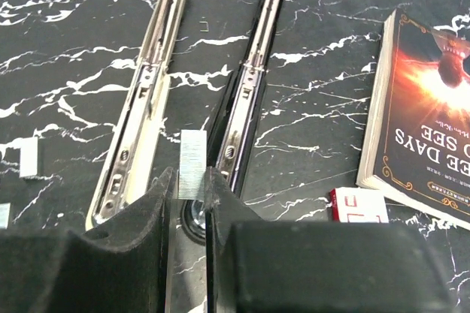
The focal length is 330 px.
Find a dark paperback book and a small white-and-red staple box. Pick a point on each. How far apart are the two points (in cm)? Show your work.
Dark paperback book: at (453, 125), depth ≈ 29.3 cm
Small white-and-red staple box: at (358, 206), depth ≈ 24.8 cm
Gap in the image plane ≈ 12.5 cm
Depth gap = 29.3 − 24.8 = 4.5 cm
Total distance = √(gap in the image plane² + depth gap²) = √(12.5² + 4.5²) = 13.3 cm
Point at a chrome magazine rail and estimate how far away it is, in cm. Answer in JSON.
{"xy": [145, 95], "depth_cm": 25.8}
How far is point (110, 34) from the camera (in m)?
0.316
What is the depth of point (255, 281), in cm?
3.1
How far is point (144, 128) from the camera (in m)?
0.253
